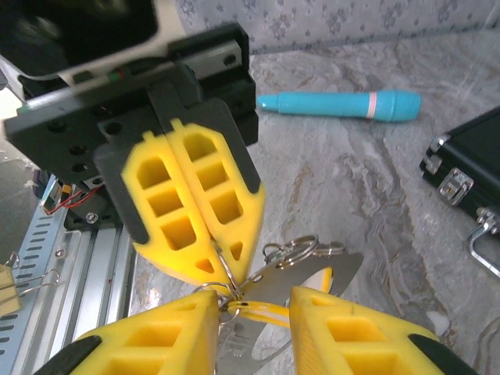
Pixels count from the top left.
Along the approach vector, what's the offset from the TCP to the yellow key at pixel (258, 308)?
roughly 0.009 metres

